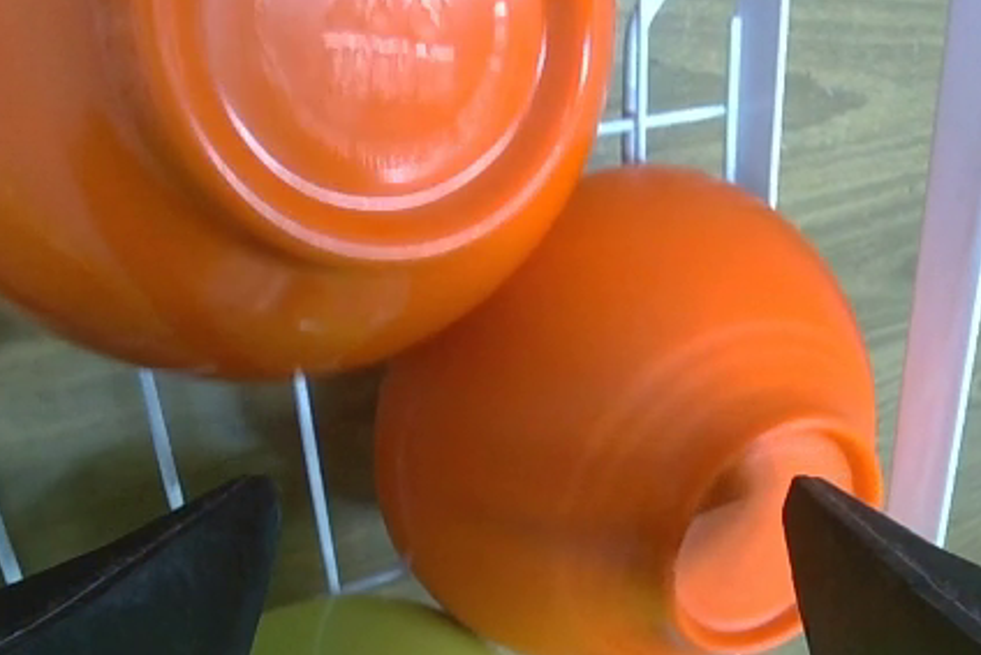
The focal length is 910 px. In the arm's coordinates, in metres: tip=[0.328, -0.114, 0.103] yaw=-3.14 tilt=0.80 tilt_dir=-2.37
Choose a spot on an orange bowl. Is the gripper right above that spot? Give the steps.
Orange bowl: at (232, 89)
Spot straight below the gripper: (498, 474)
Offset right in the image ≈ -0.045 m
Offset up in the image ≈ 0.066 m
Image right, in the arm's axes = (cos(yaw), sin(yaw)) = (cos(-3.14), sin(-3.14)) = (-1.000, -0.002)
Image up, in the arm's axes = (-sin(yaw), cos(yaw)) = (0.002, -1.000)
Move = offset right × image right + offset up × image up = -0.045 × (-1.000, -0.002) + 0.066 × (0.002, -1.000) = (0.045, -0.066) m
Target = tip + move = (0.328, -0.114) + (0.045, -0.066) = (0.373, -0.180) m
Length of the move = √(0.045² + (-0.066)²) = 0.080 m
Lined up (within 0.02 m)? 0.080 ≥ 0.02, so no
